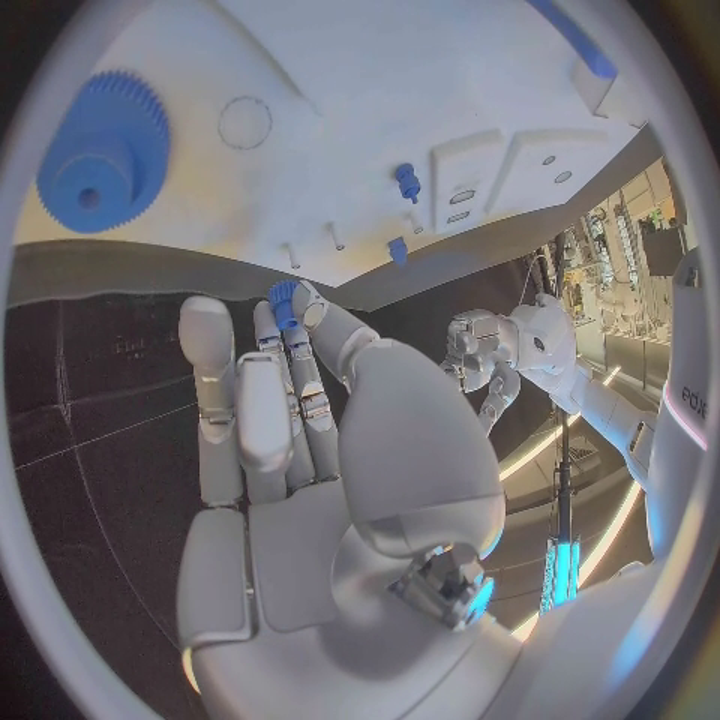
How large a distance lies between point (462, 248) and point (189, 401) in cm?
76.0

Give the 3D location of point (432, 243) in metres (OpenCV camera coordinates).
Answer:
(0.114, -0.133, 0.259)

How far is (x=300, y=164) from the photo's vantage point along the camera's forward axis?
0.088 meters

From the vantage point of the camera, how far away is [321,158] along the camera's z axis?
89 mm

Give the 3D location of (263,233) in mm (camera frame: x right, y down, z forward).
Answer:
(-68, -76, 132)

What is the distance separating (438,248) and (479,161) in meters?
0.188

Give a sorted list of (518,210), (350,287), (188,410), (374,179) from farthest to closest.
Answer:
(188,410)
(350,287)
(518,210)
(374,179)

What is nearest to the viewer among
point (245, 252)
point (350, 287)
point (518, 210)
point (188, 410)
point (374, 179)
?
point (374, 179)

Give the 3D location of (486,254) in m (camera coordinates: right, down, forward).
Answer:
(0.304, -0.191, 0.377)

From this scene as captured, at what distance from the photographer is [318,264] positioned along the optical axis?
0.743 feet

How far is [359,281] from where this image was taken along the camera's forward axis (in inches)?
13.48

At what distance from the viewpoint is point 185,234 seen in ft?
0.304

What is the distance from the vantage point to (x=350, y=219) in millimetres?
158

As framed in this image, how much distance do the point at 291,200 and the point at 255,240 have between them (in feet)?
0.147

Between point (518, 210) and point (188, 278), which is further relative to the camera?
point (518, 210)

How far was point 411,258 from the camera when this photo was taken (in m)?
0.303

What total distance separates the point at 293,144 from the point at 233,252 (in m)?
0.094

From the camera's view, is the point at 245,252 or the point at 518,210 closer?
the point at 245,252

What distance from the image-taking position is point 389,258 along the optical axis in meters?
0.275

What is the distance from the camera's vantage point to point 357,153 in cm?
9.3

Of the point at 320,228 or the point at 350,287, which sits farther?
the point at 350,287

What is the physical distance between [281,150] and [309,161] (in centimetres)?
1.8

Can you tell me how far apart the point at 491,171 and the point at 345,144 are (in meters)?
0.123
